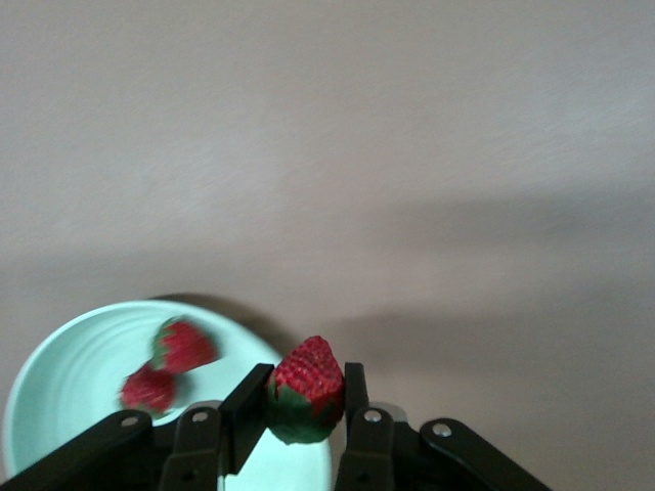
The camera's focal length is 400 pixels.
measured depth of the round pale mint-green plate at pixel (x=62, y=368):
9.8 inches
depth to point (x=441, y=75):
8.4 inches
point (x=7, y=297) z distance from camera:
10.1 inches
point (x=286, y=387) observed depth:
5.5 inches
